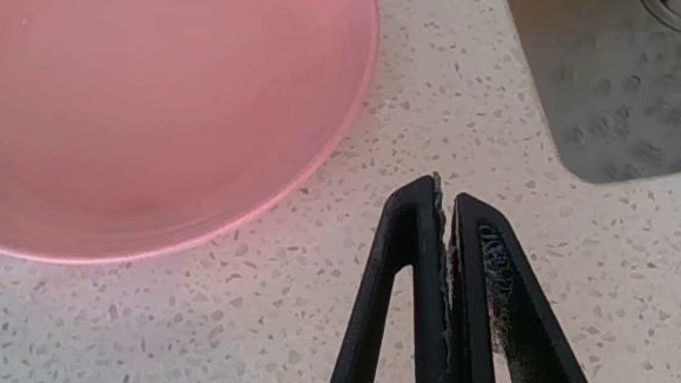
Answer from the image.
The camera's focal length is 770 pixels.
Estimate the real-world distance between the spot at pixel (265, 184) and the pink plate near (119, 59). 10.5 cm.
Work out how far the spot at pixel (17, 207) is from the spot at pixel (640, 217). 23.8 cm.
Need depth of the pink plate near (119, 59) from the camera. 34.7 cm.
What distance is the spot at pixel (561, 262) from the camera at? 27.8 cm.
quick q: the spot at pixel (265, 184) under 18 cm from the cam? Nope.
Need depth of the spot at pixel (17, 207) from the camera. 29.7 cm.
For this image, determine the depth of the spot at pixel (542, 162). 29.8 cm.
